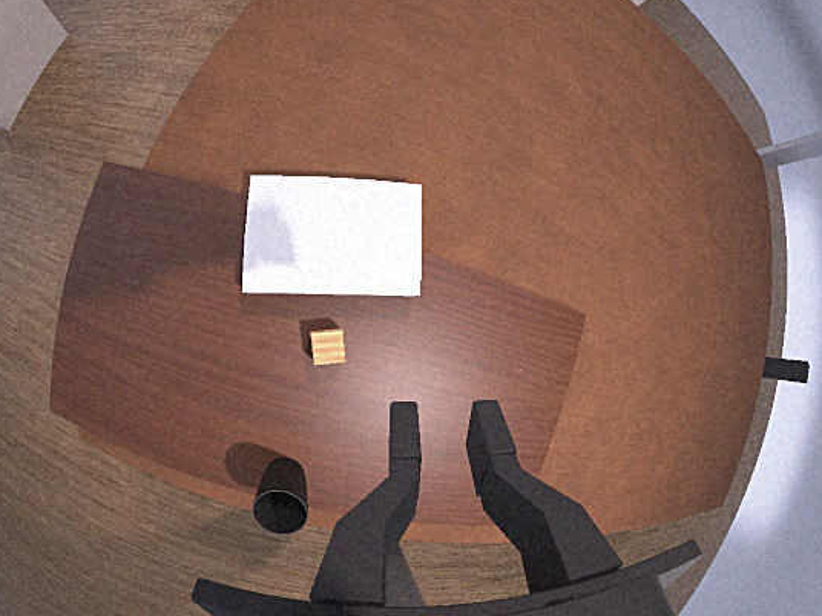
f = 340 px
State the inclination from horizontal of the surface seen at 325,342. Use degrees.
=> 0°
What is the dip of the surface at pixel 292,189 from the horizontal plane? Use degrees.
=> 0°
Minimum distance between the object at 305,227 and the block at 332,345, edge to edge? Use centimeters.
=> 2.9 centimeters
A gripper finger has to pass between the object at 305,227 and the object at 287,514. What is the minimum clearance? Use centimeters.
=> 14.9 centimeters
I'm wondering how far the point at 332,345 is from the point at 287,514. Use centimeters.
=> 15.5 centimeters
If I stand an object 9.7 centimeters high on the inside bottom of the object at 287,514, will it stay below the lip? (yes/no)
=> no
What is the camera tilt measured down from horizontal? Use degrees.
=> 74°
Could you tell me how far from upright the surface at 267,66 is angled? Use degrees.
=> 90°
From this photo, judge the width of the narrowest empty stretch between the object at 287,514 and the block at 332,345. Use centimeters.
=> 9.5 centimeters
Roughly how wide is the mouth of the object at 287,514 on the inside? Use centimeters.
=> 4.1 centimeters
